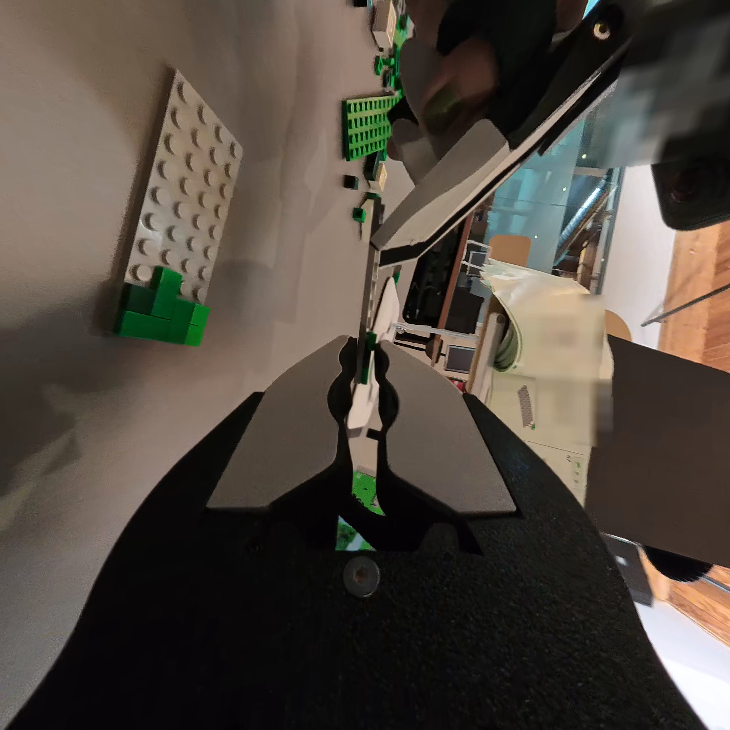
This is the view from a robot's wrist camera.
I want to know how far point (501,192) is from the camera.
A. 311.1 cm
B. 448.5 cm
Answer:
B
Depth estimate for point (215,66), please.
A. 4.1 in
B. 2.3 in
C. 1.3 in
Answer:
A
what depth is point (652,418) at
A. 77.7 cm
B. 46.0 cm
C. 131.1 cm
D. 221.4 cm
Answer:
B
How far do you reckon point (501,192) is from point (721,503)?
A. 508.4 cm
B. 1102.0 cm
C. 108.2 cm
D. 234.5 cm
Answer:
A
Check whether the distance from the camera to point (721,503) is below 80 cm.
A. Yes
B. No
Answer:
A
